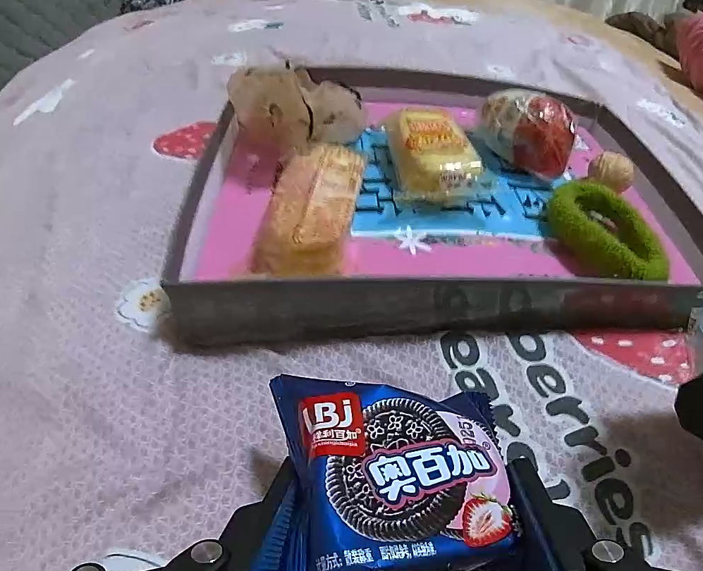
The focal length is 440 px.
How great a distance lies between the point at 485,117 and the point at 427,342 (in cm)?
17.8

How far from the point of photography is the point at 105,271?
199 mm

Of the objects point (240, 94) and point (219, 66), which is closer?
point (240, 94)

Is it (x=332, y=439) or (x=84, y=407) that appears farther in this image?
(x=84, y=407)

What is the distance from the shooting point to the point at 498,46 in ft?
1.558

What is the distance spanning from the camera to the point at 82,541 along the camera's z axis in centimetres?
10.7

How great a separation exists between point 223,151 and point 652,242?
0.259 m

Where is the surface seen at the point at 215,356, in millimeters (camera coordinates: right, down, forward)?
(-56, 27, 172)

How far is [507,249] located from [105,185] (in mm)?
252

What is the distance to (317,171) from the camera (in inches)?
8.23

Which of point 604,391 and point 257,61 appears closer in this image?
point 604,391

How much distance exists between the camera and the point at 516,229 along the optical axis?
0.231 metres

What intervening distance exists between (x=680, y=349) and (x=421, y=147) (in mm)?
178

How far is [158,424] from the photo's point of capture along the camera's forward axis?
0.477 feet

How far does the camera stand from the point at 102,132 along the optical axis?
0.301 m

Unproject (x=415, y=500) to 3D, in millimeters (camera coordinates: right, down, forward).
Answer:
(13, 47, 87)

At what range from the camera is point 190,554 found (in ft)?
0.228

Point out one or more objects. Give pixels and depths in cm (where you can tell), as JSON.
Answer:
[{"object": "pink strawberry-print sheet", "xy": [30, 364]}, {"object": "walnut", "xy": [610, 171], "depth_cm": 25.0}, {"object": "yellow snack pack", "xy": [433, 153], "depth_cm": 22.8}, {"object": "red-and-white egg", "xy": [531, 132], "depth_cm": 24.7}, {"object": "beige scrunchie", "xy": [291, 106], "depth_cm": 22.4}, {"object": "blue cookie packet", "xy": [395, 491], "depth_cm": 8.8}]
